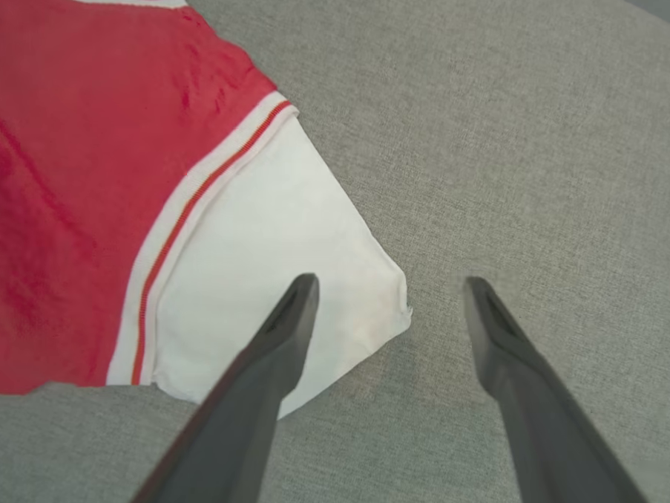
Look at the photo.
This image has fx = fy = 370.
**From the viewpoint of this shot, is the spot at pixel (150,265) under 40 centimetres away? Reply YES or NO.**
YES

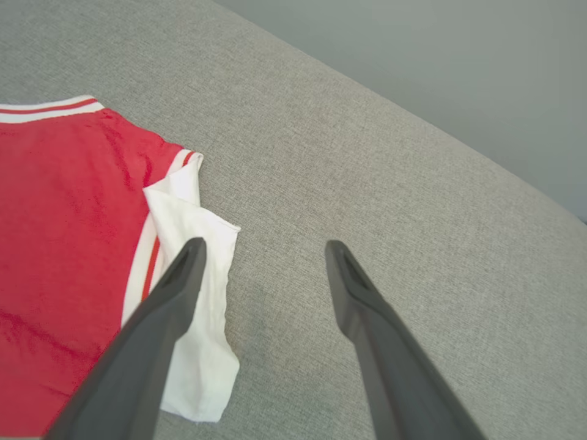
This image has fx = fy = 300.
**From the viewpoint of this shot, is the spot at pixel (205,90) under 18 centimetres away? Reply YES or NO.**
NO

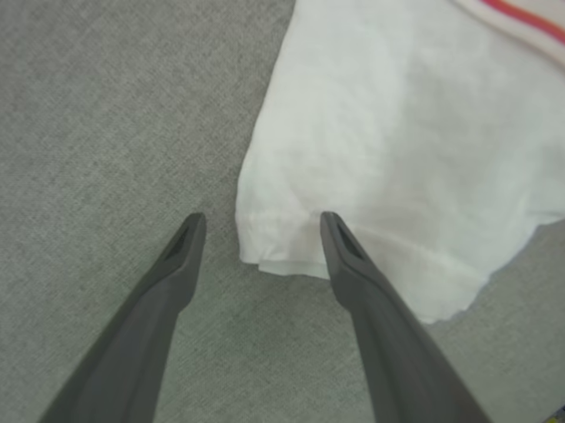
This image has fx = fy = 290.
**From the viewpoint of this shot, is the spot at pixel (114,177) under 4 centimetres away? Reply YES or NO.**
NO

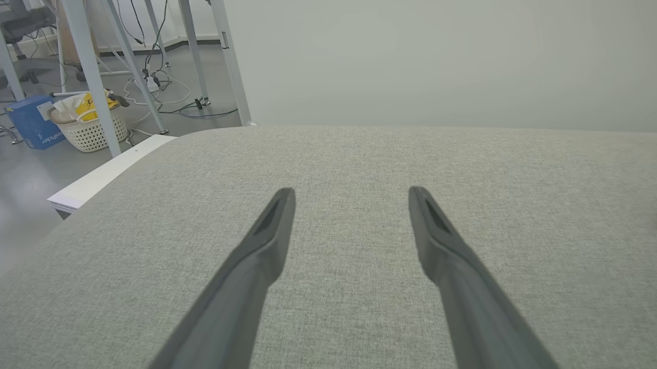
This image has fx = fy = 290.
**From the viewpoint of this shot, is the spot at pixel (203,213) under 50 centimetres away? Reply YES or NO.**
YES

